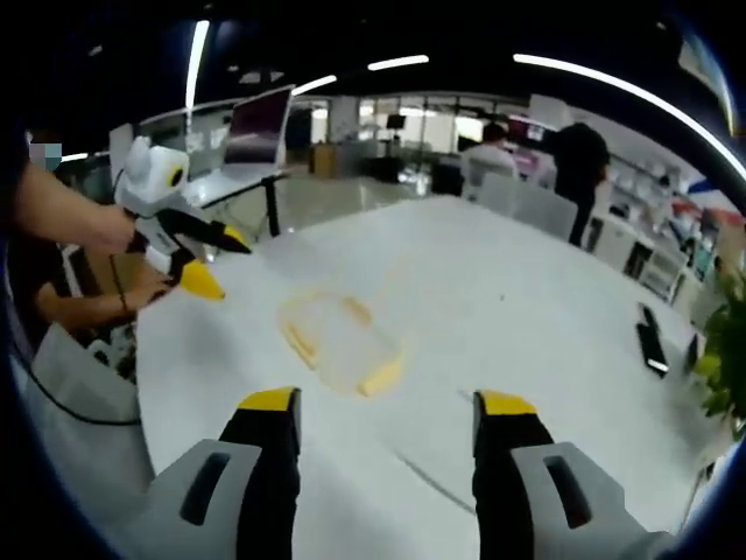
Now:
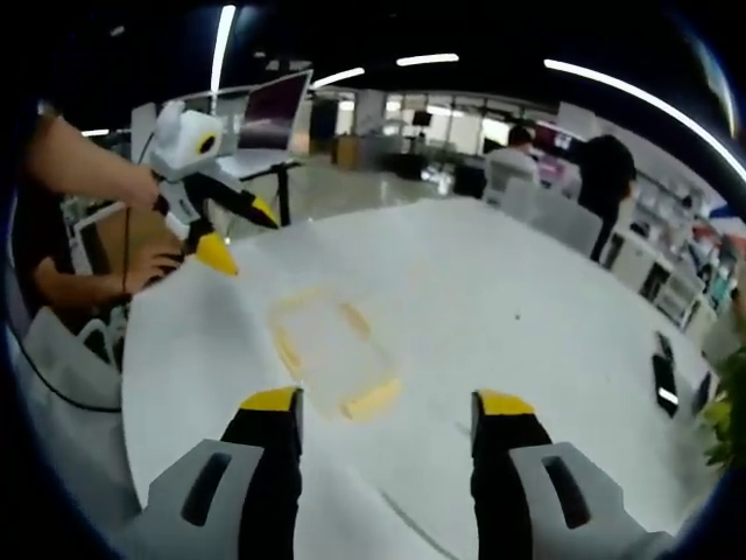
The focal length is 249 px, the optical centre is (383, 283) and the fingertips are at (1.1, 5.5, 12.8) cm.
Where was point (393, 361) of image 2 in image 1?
[396, 344]
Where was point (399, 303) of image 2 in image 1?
[394, 295]
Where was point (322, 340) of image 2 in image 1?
[330, 331]
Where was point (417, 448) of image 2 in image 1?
[427, 415]
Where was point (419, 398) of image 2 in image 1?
[423, 373]
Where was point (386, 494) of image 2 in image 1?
[404, 457]
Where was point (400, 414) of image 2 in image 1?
[408, 388]
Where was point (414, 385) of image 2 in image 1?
[417, 363]
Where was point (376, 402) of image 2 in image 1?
[385, 380]
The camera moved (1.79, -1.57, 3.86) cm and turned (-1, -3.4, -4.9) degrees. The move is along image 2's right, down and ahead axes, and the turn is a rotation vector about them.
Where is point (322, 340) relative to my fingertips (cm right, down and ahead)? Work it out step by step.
In image 1: (330, 331)
Lens distortion: small
Without the rotation = (330, 331) rotated by (1, 3.4, 4.9) degrees = (342, 322)
Parallax in x = 342 - 322 = 20 px
Pixels from centre = 342 - 383 = -41 px
Depth = (focal length * move right - pixels from centre * move ahead) / parallax = (249 * 1.79 - (-41) * 3.86) / 20 = (445.71 - (-158.26)) / 20 = 603.97 / 20 = 30.2 cm
Right of the camera ≈ -7.7 cm
Down from the camera ≈ 7.1 cm
Offset = (right, down, depth) - fingertips = (-7.7, 7.1, 30.2) - (1.1, 5.5, 12.8) = (-8.8, 1.6, 17.4) cm
Between the fingers? no
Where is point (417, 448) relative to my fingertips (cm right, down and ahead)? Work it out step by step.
In image 1: (427, 415)
Lens distortion: too large to triangulate
Depth ≈ 19.9 cm
Right of the camera ≈ 3.3 cm
Down from the camera ≈ 15.8 cm
Offset = (right, down, depth) - fingertips = (3.3, 15.8, 19.9) - (1.1, 5.5, 12.8) = (2.2, 10.3, 7.1) cm
Between the fingers? no
